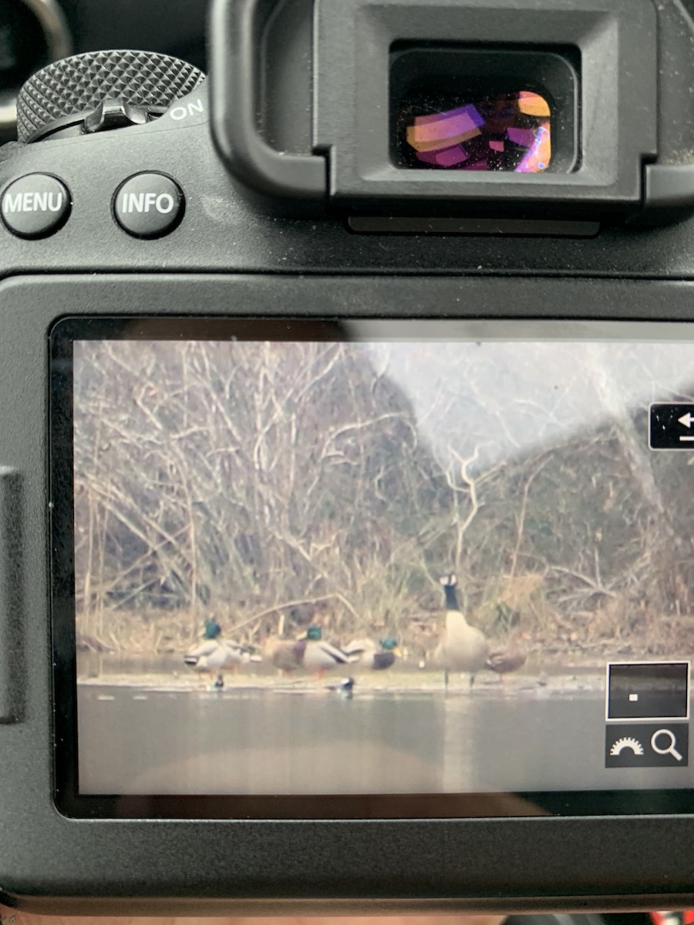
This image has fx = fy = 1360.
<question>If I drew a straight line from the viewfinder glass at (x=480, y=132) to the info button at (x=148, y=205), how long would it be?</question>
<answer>3.3 centimeters</answer>
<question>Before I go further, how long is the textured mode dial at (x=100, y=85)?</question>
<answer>1.9 centimeters</answer>
